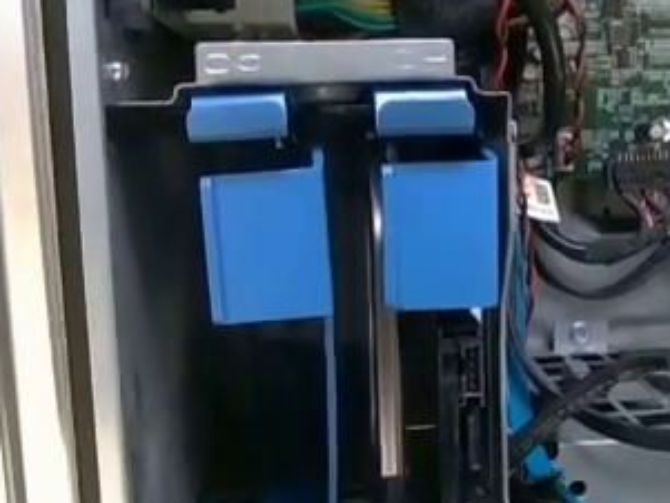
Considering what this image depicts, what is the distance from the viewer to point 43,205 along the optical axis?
0.30m

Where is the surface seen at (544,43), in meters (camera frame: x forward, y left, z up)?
(0.219, -0.053, 0.053)

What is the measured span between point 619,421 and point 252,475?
0.11 metres

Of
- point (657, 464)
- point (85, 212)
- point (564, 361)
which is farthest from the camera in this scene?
point (564, 361)

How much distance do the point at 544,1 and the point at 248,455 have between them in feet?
0.51

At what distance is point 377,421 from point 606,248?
0.500 ft

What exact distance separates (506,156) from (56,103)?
7.6 cm

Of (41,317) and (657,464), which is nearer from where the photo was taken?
(657,464)

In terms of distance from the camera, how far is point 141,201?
0.16 meters

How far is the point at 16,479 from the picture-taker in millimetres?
306

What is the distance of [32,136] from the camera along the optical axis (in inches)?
11.61

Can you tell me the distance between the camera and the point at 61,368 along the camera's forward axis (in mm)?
302

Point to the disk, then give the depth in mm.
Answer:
[461, 435], 165 mm

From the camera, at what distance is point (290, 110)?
0.15m

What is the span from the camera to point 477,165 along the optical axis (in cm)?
15.4

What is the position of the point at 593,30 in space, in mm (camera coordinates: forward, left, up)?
(285, -86, 73)

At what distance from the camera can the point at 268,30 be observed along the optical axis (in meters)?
0.20

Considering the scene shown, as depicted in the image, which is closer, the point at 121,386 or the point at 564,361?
the point at 121,386
